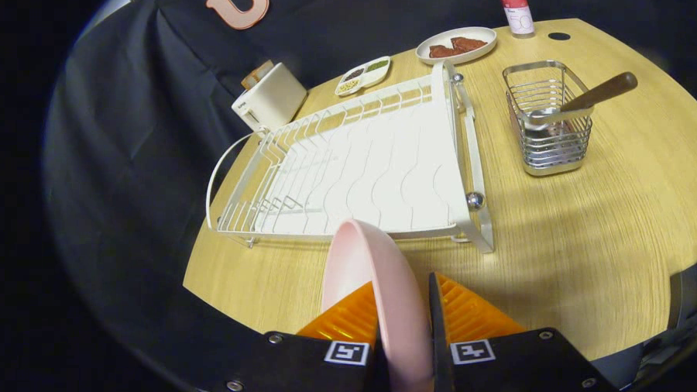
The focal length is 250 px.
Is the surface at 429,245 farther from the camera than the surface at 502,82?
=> No
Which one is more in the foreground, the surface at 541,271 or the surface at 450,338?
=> The surface at 450,338
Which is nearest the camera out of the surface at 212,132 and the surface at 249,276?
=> The surface at 249,276
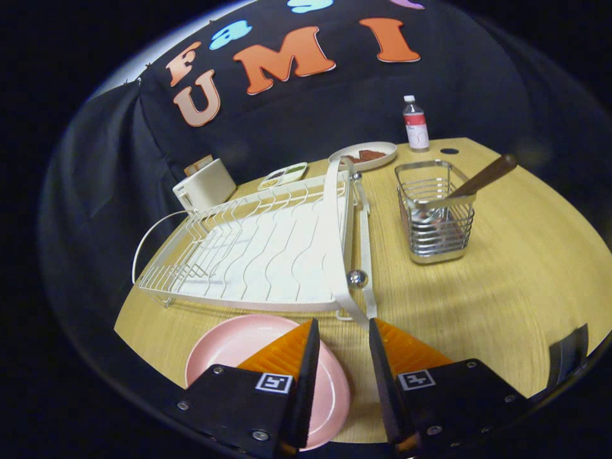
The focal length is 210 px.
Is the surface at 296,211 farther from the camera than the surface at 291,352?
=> Yes
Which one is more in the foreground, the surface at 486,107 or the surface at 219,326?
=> The surface at 219,326
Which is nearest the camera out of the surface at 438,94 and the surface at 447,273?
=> The surface at 447,273
